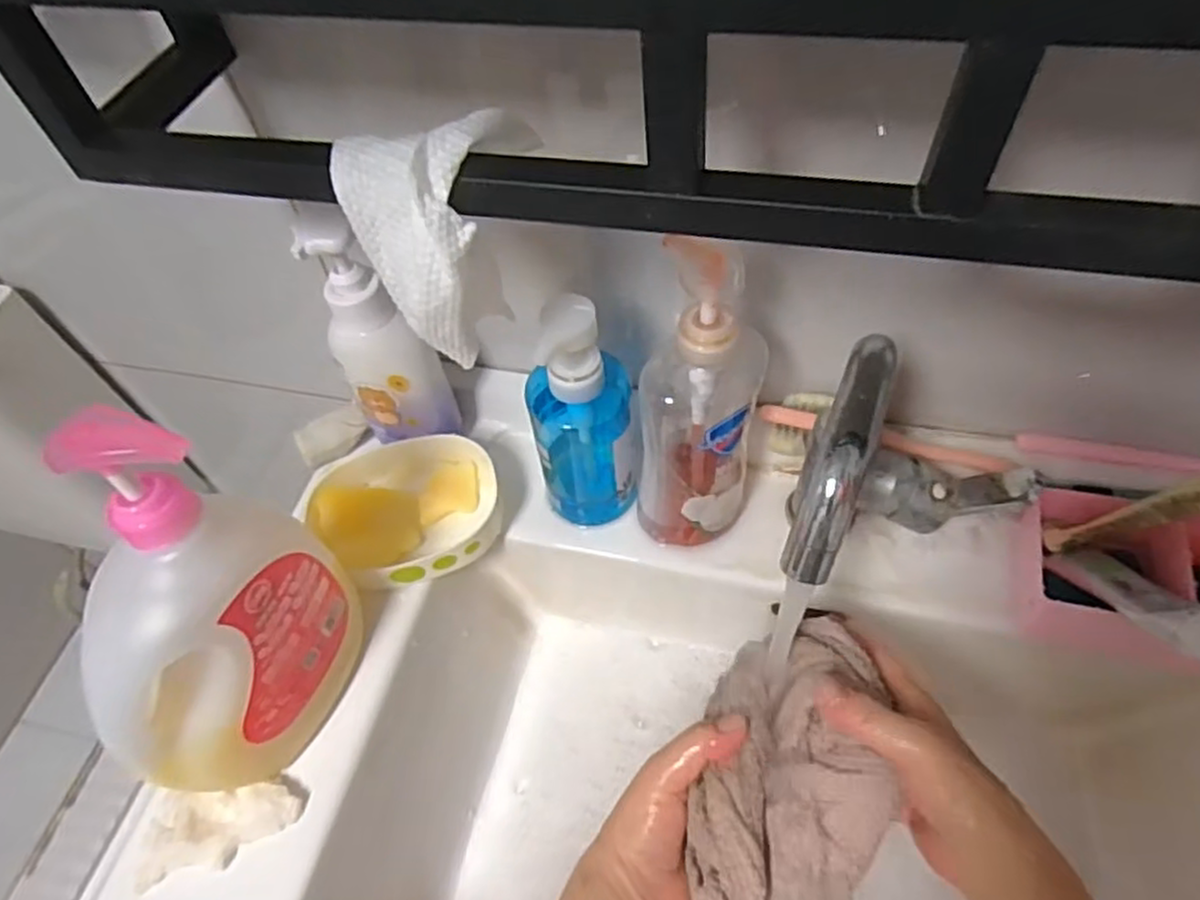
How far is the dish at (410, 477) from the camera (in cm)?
54.8
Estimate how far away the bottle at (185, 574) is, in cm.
39.8
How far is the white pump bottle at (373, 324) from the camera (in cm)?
50.5
